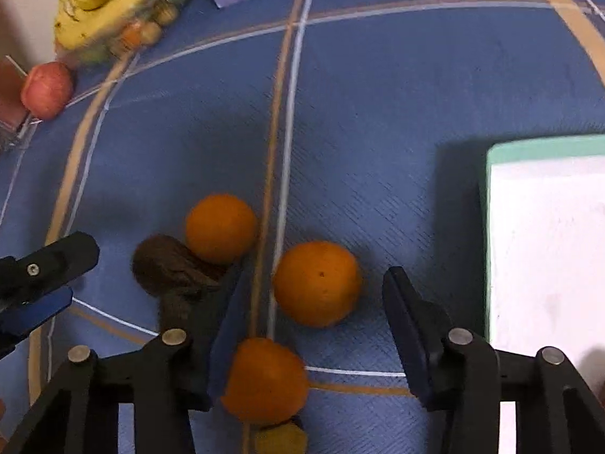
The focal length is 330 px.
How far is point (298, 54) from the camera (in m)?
0.213
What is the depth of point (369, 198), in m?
0.157
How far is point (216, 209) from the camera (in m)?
0.152
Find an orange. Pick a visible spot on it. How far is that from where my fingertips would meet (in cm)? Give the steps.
Where the fingertips would meet: at (315, 280), depth ≈ 12.9 cm
Orange: at (319, 277), depth ≈ 12.3 cm
Forward = object depth − fingertip depth = 12.3 − 12.9 = -0.6 cm
Right of the fingertips ≈ 0.1 cm
Down from the fingertips ≈ -0.3 cm
Distance = √(forward² + right² + down²) = √((-0.6)² + 0.1² + (-0.3)²) = 0.7 cm
